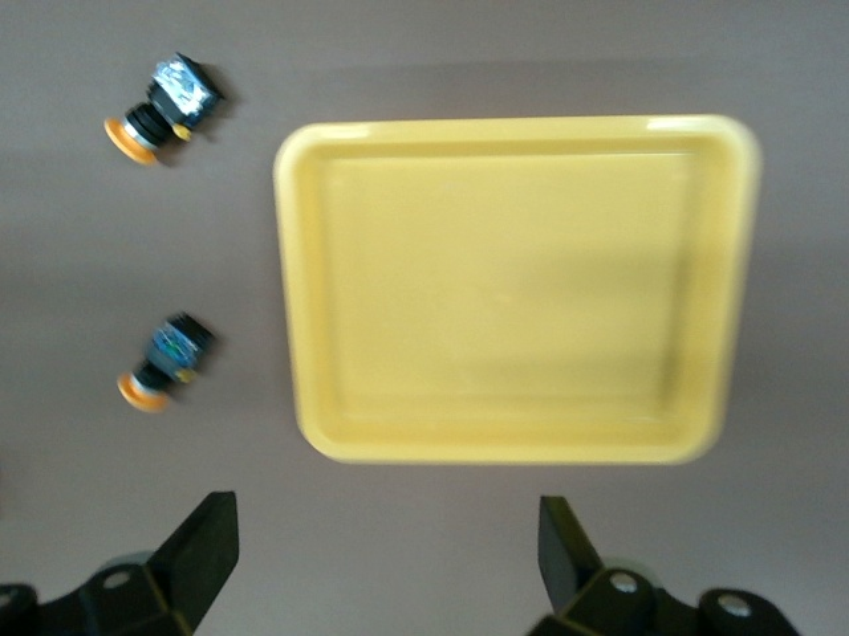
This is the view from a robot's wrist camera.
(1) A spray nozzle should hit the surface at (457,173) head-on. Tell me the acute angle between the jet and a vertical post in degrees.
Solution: 2°.
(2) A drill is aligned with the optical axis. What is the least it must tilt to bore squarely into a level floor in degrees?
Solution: 16°.
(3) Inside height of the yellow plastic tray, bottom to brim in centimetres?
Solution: 2.8 centimetres.
